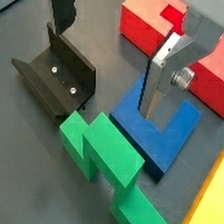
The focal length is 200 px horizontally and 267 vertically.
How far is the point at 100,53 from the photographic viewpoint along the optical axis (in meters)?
0.394

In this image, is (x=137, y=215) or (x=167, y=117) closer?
(x=137, y=215)

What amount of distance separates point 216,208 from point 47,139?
23.9cm

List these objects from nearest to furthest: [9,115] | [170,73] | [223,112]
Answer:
1. [170,73]
2. [9,115]
3. [223,112]

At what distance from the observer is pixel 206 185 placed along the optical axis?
28.0cm

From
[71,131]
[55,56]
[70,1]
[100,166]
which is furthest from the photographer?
[55,56]

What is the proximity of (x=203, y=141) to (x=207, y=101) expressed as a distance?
2.15 inches

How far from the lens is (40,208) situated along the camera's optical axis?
0.269 meters

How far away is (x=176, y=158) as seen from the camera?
1.045 ft

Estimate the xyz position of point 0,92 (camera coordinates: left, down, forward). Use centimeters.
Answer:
(19.7, -2.6, 33.8)

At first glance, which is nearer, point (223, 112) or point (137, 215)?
point (137, 215)

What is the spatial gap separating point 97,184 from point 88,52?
19.7 cm

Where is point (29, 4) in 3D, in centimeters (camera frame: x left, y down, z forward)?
(19.0, -18.6, 44.0)

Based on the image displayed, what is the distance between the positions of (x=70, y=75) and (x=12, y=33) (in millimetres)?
159

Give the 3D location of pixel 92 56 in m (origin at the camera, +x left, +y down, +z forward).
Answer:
(0.038, -0.082, 0.390)

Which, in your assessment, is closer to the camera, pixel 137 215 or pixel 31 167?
pixel 137 215

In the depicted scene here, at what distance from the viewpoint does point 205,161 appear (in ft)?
1.054

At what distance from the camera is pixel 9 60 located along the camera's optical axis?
0.369 metres

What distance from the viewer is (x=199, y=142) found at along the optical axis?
333mm

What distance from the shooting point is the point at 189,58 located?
0.325 ft

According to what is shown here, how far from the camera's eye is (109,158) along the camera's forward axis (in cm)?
20.3

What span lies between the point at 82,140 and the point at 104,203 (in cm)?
7.4

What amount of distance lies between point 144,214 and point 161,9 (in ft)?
0.901
